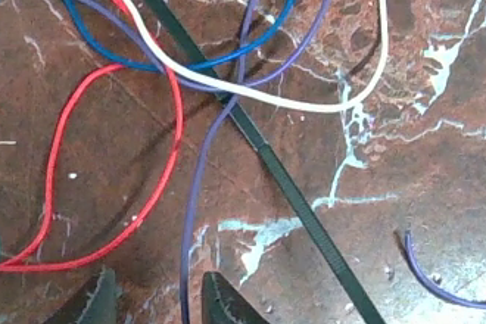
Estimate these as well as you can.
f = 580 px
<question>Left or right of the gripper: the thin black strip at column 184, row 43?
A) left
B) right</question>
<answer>B</answer>
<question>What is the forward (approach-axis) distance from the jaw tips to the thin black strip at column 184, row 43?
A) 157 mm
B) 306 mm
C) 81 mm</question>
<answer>C</answer>
